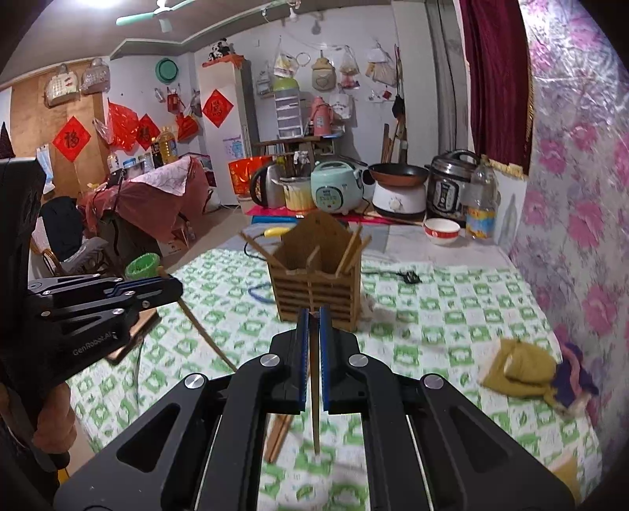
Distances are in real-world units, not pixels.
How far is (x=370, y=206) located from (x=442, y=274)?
0.565 metres

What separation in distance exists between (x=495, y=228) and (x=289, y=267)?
2.832 ft

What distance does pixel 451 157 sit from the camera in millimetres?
816

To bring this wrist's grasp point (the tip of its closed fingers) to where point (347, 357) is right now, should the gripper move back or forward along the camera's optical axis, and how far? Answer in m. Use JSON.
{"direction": "back", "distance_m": 0.048}

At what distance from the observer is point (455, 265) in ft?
1.848

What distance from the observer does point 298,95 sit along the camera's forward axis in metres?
1.873

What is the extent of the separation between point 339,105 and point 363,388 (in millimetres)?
2445

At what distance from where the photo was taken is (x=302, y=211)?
1.097 m

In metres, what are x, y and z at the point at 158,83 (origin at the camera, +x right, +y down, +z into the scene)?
(-1.867, -2.006, 1.895)

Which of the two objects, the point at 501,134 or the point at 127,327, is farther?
the point at 501,134

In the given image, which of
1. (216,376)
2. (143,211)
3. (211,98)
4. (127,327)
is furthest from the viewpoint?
(211,98)

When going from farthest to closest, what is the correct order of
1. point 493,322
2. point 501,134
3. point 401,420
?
1. point 501,134
2. point 493,322
3. point 401,420

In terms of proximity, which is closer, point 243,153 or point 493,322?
point 493,322

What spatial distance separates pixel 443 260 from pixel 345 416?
0.502 m

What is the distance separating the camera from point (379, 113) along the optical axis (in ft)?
6.693

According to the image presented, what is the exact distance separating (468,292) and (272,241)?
601 millimetres

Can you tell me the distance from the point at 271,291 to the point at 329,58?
2.411 metres

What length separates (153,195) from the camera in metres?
1.403

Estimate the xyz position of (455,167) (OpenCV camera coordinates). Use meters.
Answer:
(0.535, -0.320, 0.770)

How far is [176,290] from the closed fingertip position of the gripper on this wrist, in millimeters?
110

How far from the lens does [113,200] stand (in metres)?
1.107

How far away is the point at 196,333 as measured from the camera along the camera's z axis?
0.409 m

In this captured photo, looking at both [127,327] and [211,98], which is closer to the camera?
[127,327]

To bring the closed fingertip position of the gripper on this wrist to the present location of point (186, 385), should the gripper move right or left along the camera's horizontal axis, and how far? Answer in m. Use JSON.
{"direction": "left", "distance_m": 0.042}

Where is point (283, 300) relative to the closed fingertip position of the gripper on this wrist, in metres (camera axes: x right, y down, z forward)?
(-0.057, 0.050, 0.289)

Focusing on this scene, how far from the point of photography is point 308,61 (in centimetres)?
191.4

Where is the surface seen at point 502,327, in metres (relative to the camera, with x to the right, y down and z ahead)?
(0.352, 0.143, 0.337)
